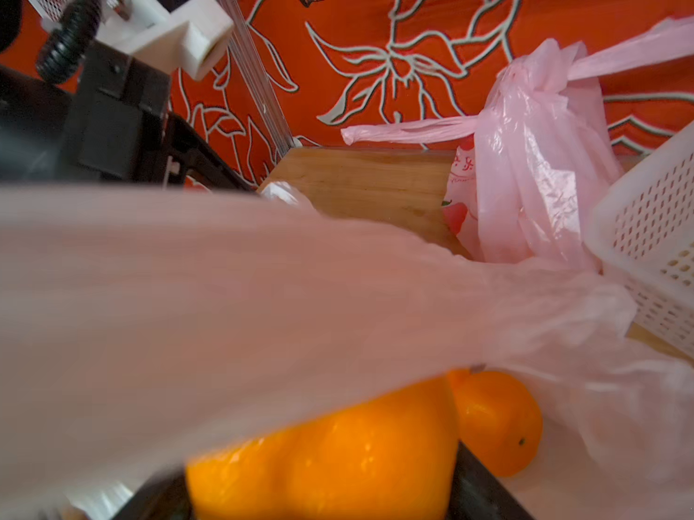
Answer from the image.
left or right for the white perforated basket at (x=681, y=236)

right

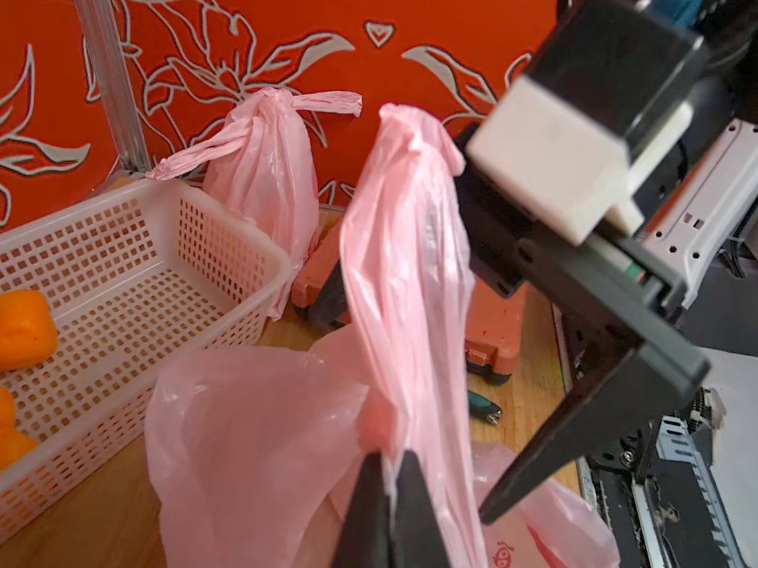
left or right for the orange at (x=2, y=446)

left

